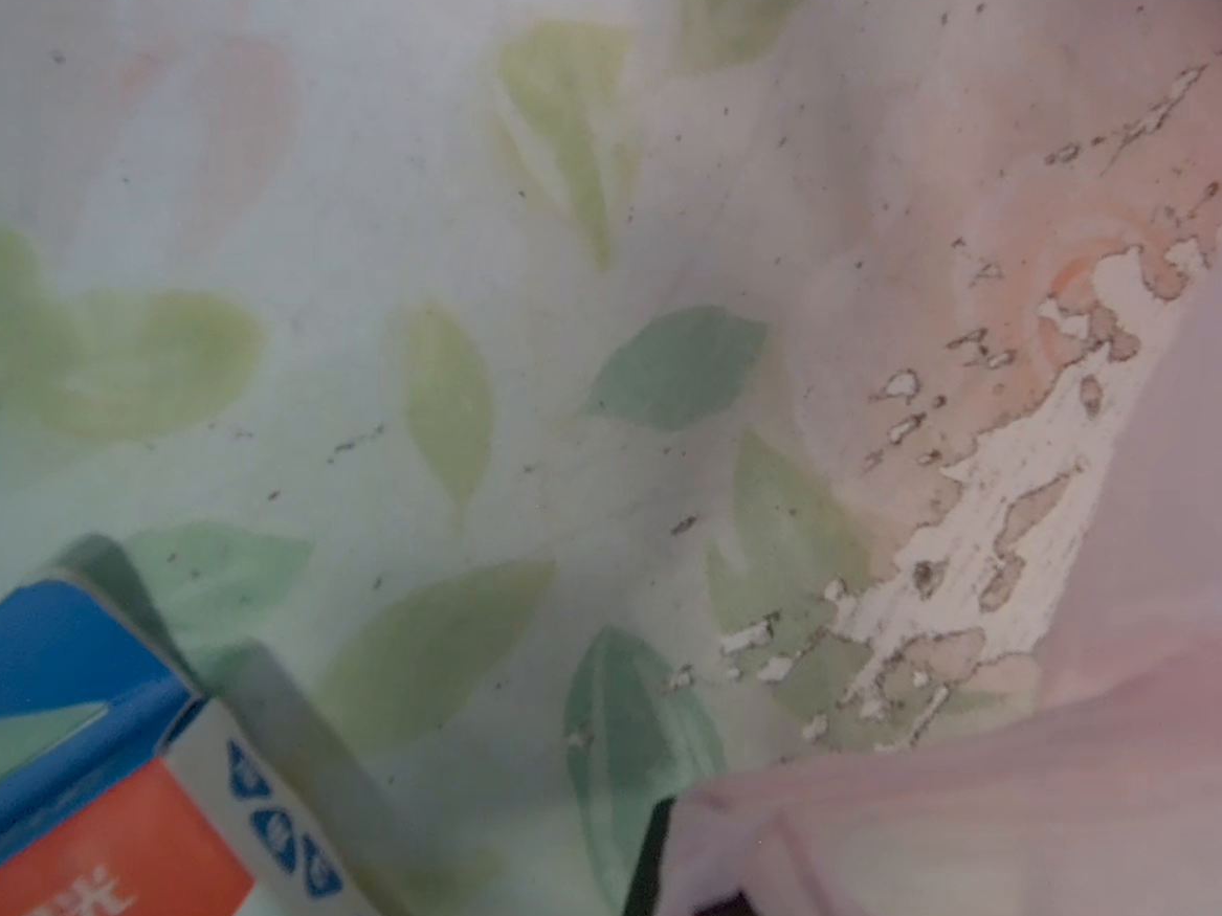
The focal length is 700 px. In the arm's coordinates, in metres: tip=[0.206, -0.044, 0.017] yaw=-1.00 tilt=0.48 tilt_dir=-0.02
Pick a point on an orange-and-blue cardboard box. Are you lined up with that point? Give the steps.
Orange-and-blue cardboard box: at (141, 866)
Where the gripper would land: (654, 778)
Error right in the image ≈ -0.060 m
Error up in the image ≈ 0.008 m (measured parallel to the ground, though from here the point appears below the landing spot)
Image right, in the arm's axes = (cos(yaw), sin(yaw)) = (cos(-1.00), sin(-1.00)) = (0.540, -0.841)
Image up, in the arm's axes = (-sin(yaw), cos(yaw)) = (0.841, 0.540)
Move = error right × image right + error up × image up = -0.060 × (0.540, -0.841) + 0.008 × (0.841, 0.540) = (-0.026, 0.055) m
Goal = tip + move = (0.206, -0.044) + (-0.026, 0.055) = (0.180, 0.011) m
Length of the move = √((-0.026)² + 0.055²) = 0.061 m
Lined up (within 0.02 m)? 0.061 ≥ 0.02, so no
